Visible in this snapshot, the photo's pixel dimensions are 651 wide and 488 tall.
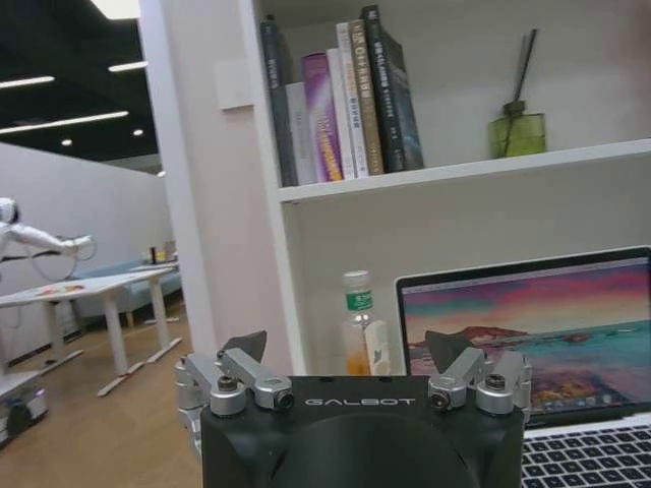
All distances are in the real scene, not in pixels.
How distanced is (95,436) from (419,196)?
2.335 meters

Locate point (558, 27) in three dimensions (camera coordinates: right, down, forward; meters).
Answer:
(0.446, -0.427, 0.766)

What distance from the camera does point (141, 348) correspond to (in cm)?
386.5

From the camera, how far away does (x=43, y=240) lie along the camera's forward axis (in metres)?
2.433

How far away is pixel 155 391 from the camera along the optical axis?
2.733 meters

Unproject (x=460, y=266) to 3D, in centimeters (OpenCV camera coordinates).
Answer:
(27.0, 3.5, 81.6)

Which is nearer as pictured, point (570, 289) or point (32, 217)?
point (570, 289)

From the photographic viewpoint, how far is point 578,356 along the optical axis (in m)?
0.468

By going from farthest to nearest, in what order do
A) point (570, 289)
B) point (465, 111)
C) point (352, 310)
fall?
point (465, 111) > point (352, 310) > point (570, 289)

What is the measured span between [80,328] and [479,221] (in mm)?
5287

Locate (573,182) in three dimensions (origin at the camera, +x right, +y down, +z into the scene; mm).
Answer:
(489, -134, 793)

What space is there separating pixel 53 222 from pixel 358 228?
4.891 metres

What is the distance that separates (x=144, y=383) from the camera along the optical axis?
2913 millimetres

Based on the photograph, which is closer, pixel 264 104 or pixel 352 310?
pixel 264 104

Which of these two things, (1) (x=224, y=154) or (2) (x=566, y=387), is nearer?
(2) (x=566, y=387)

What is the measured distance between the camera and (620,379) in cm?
47.0

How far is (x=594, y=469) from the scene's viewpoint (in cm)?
39.8

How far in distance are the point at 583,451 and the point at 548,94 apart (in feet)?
2.138

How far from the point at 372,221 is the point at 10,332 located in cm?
446.0

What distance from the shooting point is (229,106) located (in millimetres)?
801

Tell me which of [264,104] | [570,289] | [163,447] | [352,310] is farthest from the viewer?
[163,447]

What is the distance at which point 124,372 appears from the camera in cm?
306.6

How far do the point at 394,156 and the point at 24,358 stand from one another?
15.650 ft
